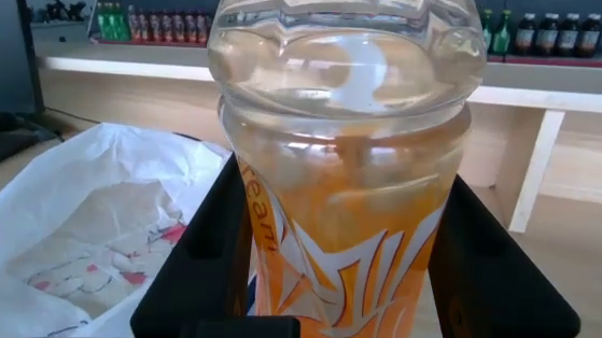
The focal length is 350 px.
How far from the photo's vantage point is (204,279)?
7.5cm

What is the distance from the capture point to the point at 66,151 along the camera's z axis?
0.420m

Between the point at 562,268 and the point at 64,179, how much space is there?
57.9 centimetres

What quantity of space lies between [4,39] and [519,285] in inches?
27.58

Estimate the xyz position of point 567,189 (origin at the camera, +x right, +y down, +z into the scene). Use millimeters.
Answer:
(378, 30, 496)

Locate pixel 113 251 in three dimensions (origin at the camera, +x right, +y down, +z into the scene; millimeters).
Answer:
(-219, 96, 418)

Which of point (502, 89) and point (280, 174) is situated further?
point (502, 89)

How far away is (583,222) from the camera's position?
0.450 meters

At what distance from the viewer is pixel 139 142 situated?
0.465 metres

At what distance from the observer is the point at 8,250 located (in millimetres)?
375

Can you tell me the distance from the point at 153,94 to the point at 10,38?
0.691ft

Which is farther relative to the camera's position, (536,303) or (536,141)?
(536,141)

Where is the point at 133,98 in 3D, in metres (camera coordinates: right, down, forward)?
(-0.321, -0.134, 0.681)

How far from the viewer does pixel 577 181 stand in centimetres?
48.6

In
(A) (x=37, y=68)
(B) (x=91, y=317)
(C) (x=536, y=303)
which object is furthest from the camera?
(A) (x=37, y=68)

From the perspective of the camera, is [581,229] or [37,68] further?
[37,68]

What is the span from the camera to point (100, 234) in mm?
448

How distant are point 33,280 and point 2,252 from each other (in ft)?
0.136

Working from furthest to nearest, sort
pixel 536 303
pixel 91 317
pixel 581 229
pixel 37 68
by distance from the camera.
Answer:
pixel 37 68 → pixel 581 229 → pixel 91 317 → pixel 536 303

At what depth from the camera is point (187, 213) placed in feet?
1.497

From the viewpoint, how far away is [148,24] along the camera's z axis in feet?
6.228

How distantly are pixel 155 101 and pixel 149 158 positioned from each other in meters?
0.228

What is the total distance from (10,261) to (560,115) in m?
0.591
